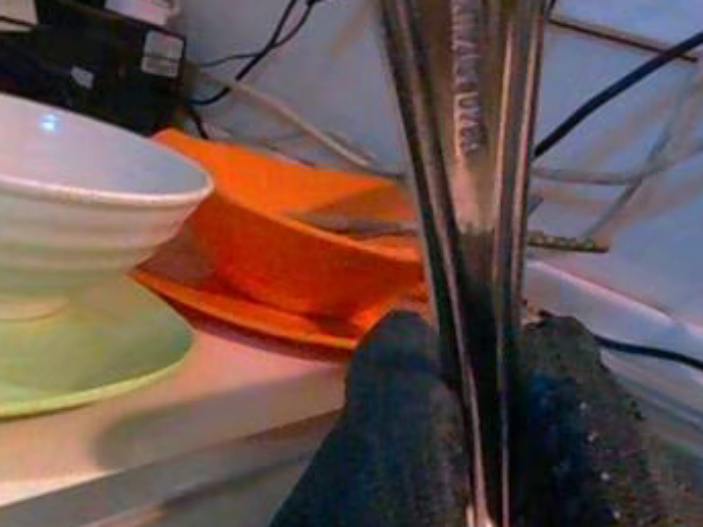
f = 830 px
The surface at (x=17, y=289) or the silver utensil handle at (x=460, y=60), which one's closer?
Answer: The silver utensil handle at (x=460, y=60)
What depth would a depth sensor at the camera report for the surface at (x=160, y=419) in inches?
Answer: Around 11.2 inches
What's the camera's distance to the surface at (x=469, y=27) in inches?
Answer: Around 3.0 inches
Compute the depth of the surface at (x=178, y=509) in camera coordinates. Give it in inches.
Answer: Around 9.4 inches
Work out how far the surface at (x=9, y=268) is from the camera's viewpoint. Give it in inches.
Answer: Around 11.1 inches
